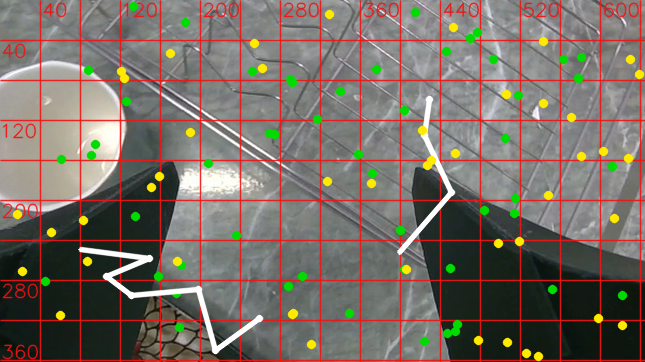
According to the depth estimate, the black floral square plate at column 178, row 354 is 30.7cm from the camera.
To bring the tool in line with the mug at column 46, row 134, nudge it left.
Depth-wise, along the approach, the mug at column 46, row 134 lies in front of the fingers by 8.5cm.
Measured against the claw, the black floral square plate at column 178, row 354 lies left.
